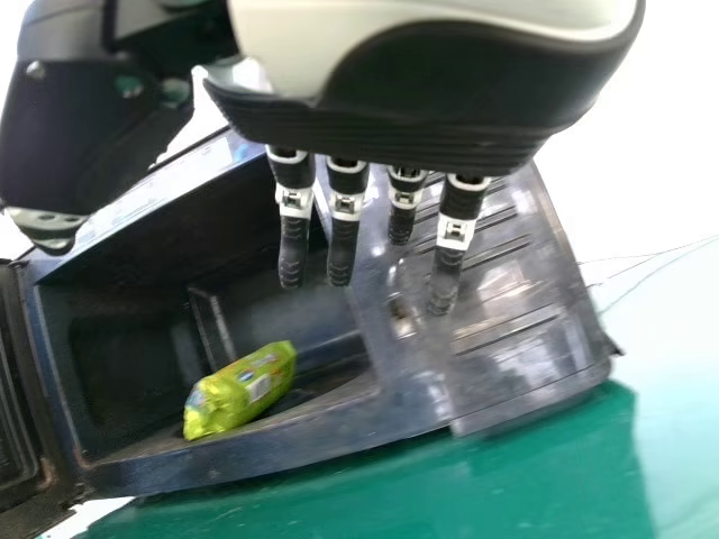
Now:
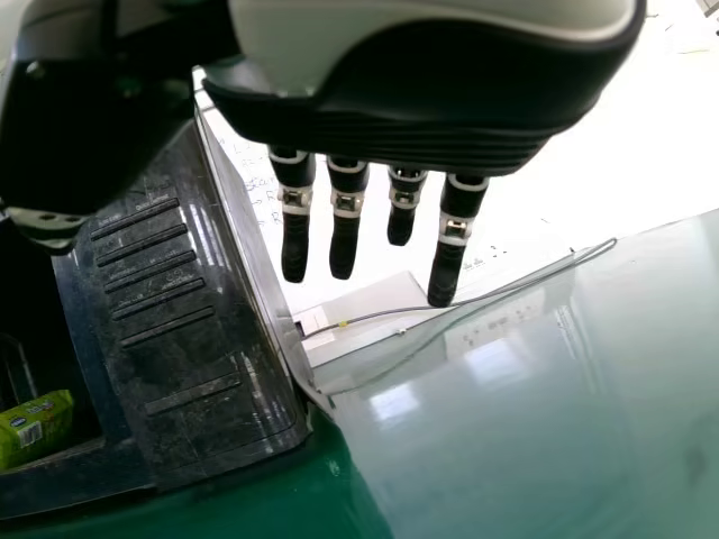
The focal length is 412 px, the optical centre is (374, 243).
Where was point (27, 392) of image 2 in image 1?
[220, 348]
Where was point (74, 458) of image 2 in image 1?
[338, 410]
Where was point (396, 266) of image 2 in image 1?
[590, 215]
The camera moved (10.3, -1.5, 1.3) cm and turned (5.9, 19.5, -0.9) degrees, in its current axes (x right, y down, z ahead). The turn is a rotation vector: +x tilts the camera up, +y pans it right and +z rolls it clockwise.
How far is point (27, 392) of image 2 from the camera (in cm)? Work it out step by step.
Match in image 1: (220, 348)
Lens distortion: too large to triangulate
Depth by eye ≈ 43.1 cm
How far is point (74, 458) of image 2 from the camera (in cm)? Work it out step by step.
Match in image 1: (338, 410)
Lens distortion: too large to triangulate
Depth by eye ≈ 22.1 cm
